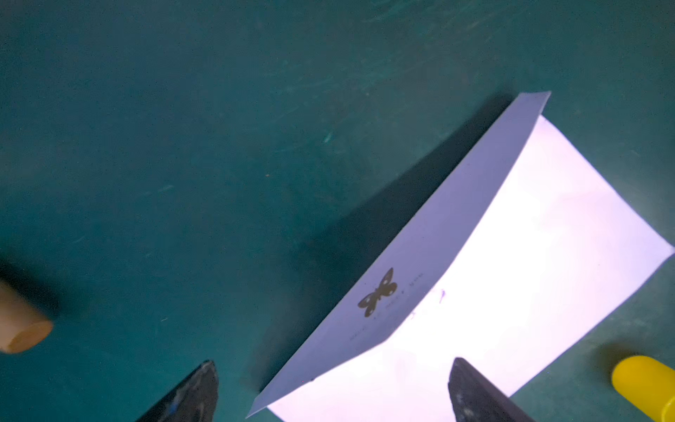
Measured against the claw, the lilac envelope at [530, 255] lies right.
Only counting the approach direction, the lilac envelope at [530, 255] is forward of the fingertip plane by 0.044 m.
